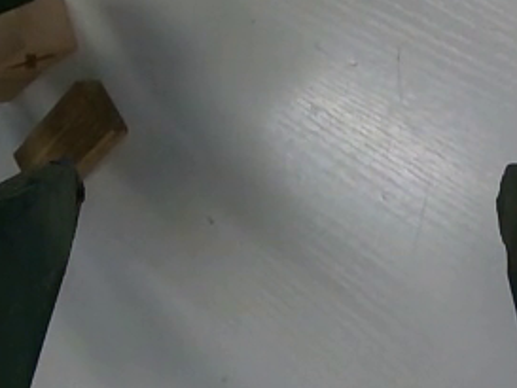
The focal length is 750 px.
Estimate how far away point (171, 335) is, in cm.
32.9
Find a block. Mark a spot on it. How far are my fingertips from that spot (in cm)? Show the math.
Where the fingertips would meet: at (286, 177), depth ≈ 14.9 cm
Block: at (84, 127), depth ≈ 33.4 cm
Forward = object depth - fingertip depth = 33.4 - 14.9 = 18.5 cm
Right of the fingertips ≈ -9.8 cm
Down from the fingertips ≈ 0.1 cm
Total distance = sqrt(forward^2 + right^2 + down^2) = sqrt(18.5^2 + (-9.8)^2 + 0.1^2) = 20.9 cm
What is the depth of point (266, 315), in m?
0.30
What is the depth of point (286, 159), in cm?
29.4
